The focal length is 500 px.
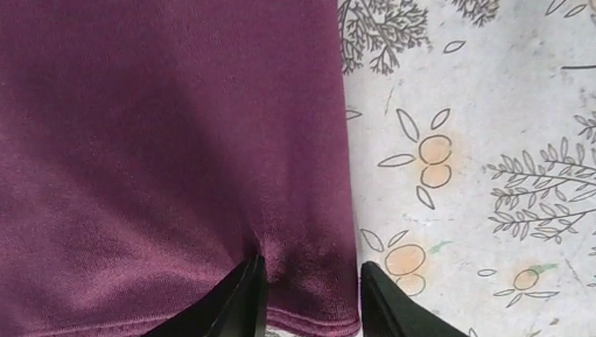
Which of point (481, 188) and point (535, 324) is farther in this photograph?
point (535, 324)

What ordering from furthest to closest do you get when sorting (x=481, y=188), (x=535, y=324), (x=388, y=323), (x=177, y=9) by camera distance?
(x=535, y=324) > (x=481, y=188) > (x=177, y=9) > (x=388, y=323)

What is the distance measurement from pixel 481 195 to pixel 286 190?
59mm

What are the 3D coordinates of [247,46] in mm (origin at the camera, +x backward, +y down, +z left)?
(-127, -30, 12)

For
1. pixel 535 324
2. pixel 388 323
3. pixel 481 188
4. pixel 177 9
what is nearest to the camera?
pixel 388 323

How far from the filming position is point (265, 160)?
0.451 ft

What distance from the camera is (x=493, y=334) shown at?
0.554ft

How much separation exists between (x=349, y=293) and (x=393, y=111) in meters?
0.057

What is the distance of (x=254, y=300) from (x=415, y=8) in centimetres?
8.3

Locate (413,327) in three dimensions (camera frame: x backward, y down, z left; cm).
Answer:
(-8.9, 2.9, -2.1)

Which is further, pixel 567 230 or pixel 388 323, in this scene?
pixel 567 230

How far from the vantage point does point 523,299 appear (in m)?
0.164

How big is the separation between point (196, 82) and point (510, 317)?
0.420ft

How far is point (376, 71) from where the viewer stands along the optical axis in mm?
134

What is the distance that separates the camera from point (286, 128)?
0.135 meters

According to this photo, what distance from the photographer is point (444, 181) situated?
0.480ft

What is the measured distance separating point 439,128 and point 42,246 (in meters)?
0.118

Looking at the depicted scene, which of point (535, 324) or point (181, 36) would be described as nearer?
point (181, 36)

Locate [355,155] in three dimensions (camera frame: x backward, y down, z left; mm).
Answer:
(-142, -3, -16)

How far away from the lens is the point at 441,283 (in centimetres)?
15.9

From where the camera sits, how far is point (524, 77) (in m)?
0.136

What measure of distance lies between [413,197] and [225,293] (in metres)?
0.065

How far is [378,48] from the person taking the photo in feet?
0.431
